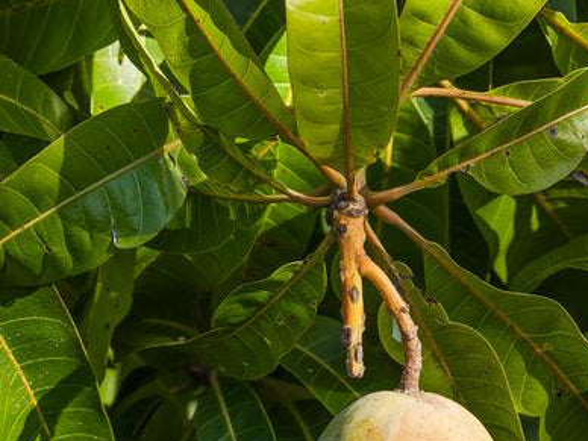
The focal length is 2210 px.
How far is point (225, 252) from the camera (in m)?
0.887
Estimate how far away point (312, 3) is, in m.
0.762
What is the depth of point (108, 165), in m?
0.832
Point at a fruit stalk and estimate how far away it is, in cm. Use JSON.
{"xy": [355, 296], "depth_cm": 79.2}
